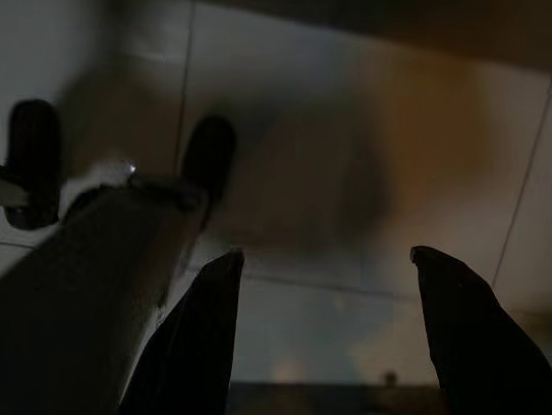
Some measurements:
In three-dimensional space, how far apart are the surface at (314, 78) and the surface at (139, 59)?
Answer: Best guess: 254 mm.
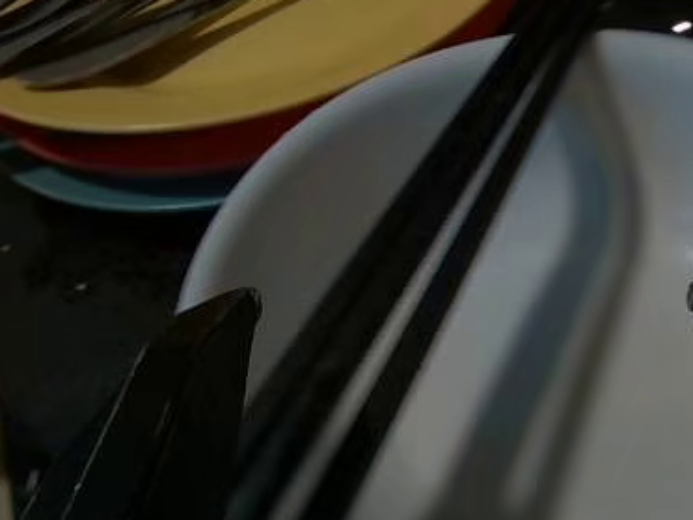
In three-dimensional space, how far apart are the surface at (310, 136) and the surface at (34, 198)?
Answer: Best guess: 128 mm.
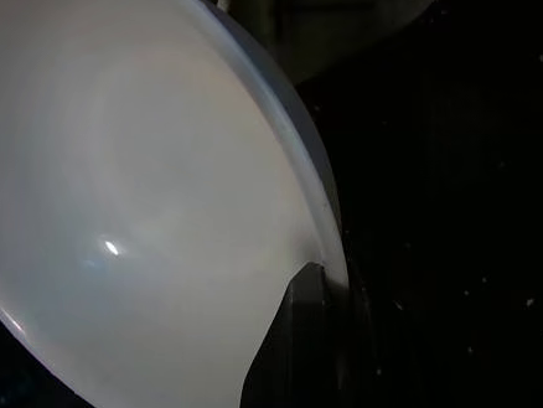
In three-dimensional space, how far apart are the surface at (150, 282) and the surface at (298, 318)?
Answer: Best guess: 103 mm.
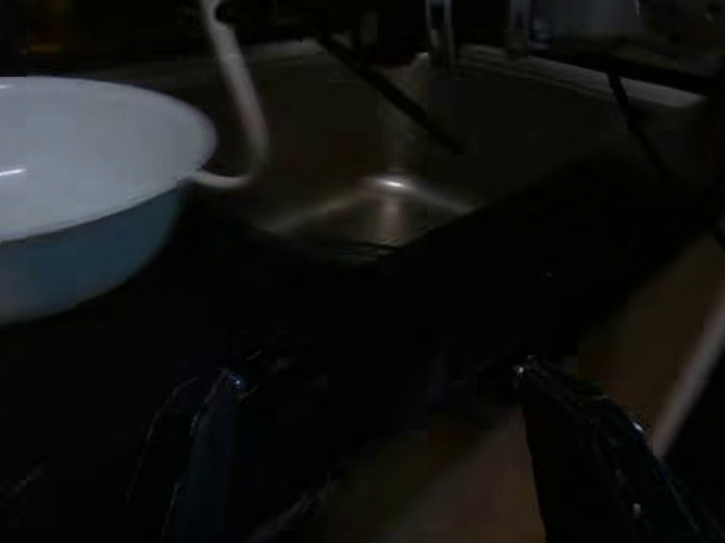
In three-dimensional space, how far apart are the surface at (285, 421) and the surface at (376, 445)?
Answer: Best guess: 28 mm.
